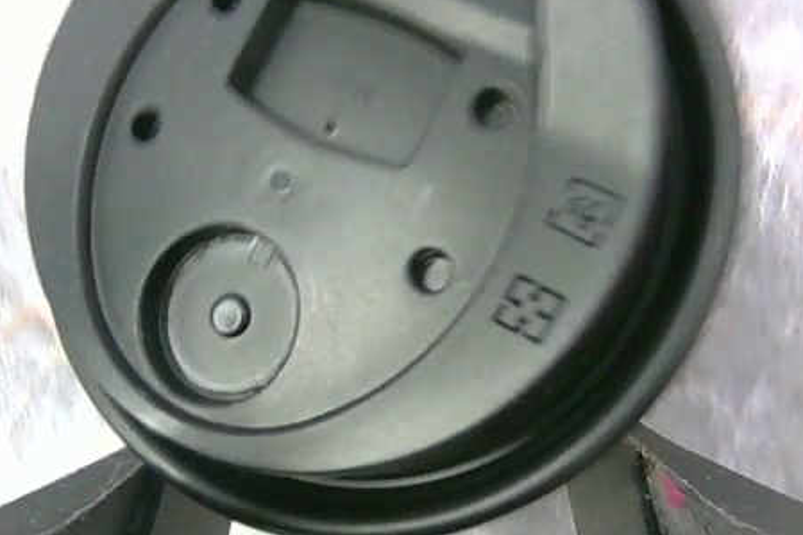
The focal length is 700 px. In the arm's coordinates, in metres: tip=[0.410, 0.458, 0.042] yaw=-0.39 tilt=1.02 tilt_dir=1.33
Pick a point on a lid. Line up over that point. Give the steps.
Lid: pixel (397, 496)
Spot straight below the gripper: (400, 406)
Error right in the picture ≈ 0.018 m
Error up in the picture ≈ -0.010 m
Picture right, in the arm's axes = (cos(yaw), sin(yaw)) = (cos(-0.39), sin(-0.39)) = (0.925, -0.380)
Picture up, in the arm's axes = (-sin(yaw), cos(yaw)) = (0.380, 0.925)
Move = error right × picture right + error up × picture up = 0.018 × (0.925, -0.380) + (-0.010) × (0.380, 0.925) = (0.013, -0.016) m
Target = tip + move = (0.410, 0.458) + (0.013, -0.016) = (0.423, 0.442) m
Distance to move = √(0.013² + (-0.016)²) = 0.021 m
Lined up to begin with (within 0.02 m)? 0.021 ≥ 0.02, so no
